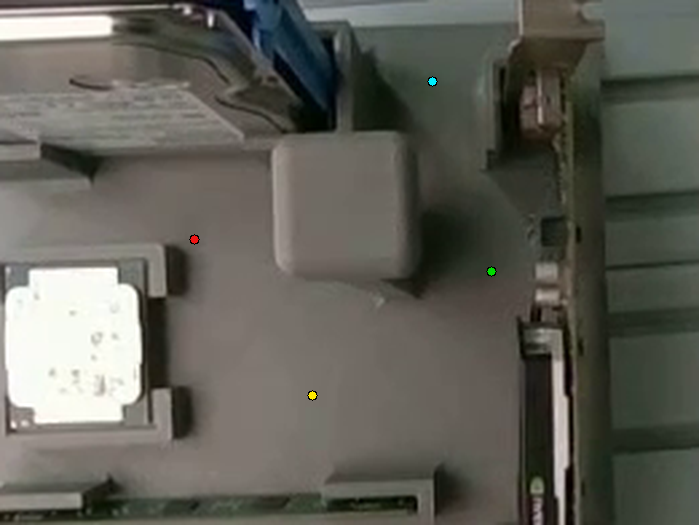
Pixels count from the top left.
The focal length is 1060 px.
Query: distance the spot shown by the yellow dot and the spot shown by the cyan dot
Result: 11.3 centimetres.
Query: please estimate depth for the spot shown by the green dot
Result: 35.3 centimetres.
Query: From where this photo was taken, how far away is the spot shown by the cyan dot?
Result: 36.0 centimetres.
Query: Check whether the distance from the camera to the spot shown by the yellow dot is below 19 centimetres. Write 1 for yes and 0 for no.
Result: 0
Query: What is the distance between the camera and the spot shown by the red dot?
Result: 36.7 centimetres.
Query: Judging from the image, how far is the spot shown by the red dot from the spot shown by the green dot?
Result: 10.0 centimetres.
